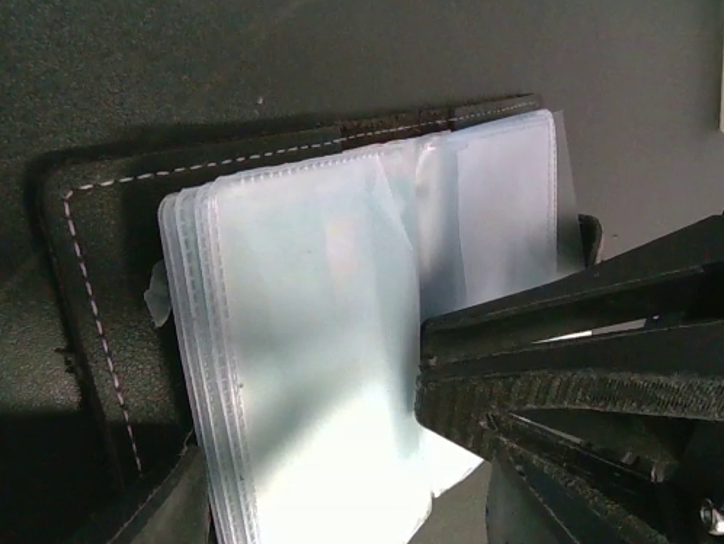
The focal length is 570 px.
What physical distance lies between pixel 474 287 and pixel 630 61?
0.168 metres

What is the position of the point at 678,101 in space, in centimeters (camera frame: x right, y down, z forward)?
(17.7, -9.6, 32.6)

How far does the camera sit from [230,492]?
0.309 feet

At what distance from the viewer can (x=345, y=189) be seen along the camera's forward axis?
0.354ft

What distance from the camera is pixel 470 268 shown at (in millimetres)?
148

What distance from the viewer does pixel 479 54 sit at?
0.526 feet

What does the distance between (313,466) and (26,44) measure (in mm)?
83

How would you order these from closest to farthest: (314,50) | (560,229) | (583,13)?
(314,50), (560,229), (583,13)

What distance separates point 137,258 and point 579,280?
0.095 m

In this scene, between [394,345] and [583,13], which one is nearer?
[394,345]

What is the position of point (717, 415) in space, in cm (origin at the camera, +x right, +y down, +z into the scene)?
(6.2, 2.5, 10.1)

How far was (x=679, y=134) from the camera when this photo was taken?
0.338 m

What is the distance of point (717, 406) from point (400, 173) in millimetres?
73

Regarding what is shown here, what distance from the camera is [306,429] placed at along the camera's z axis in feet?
0.344

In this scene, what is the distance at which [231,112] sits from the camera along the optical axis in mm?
100

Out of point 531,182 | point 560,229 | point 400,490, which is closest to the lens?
point 400,490

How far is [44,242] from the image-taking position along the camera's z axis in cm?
7.8

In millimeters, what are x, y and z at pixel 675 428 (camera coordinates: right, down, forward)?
(71, 35, 130)

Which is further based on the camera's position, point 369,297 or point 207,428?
point 369,297

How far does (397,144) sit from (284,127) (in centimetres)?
2.7

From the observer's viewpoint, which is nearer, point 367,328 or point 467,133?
point 367,328

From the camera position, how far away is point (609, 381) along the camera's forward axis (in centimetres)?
10.8

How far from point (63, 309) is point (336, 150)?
0.062 meters
